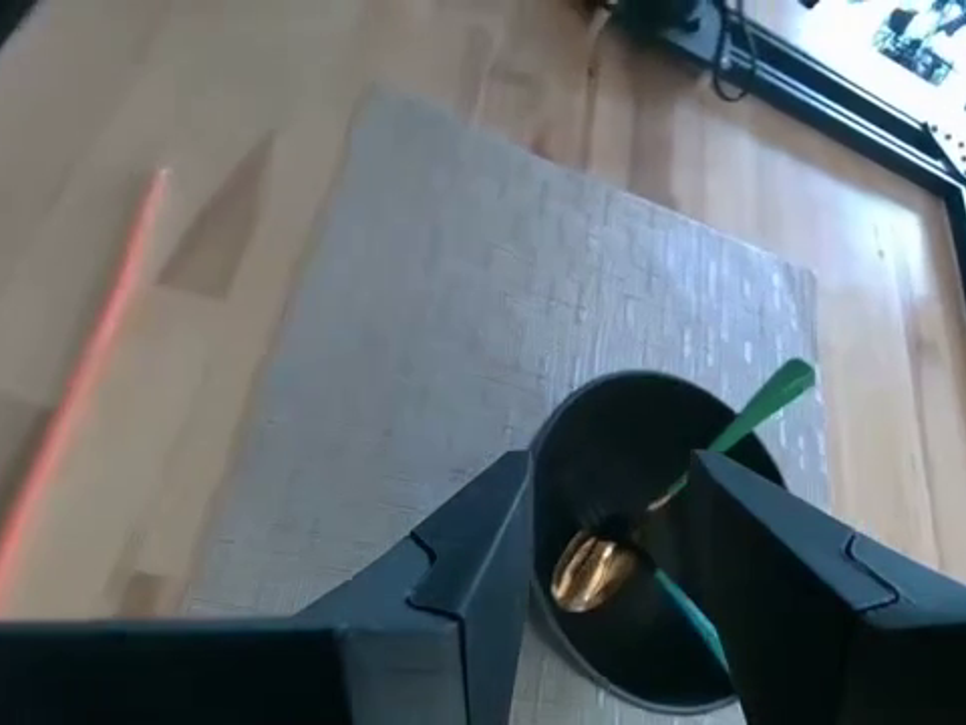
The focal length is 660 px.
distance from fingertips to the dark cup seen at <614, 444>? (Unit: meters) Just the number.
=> 0.225
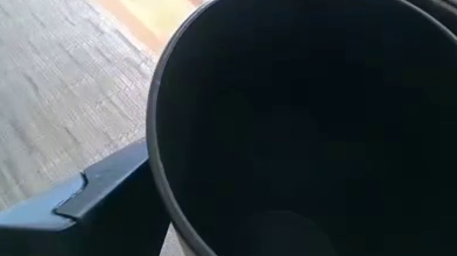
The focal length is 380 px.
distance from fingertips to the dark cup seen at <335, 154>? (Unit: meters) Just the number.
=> 0.027
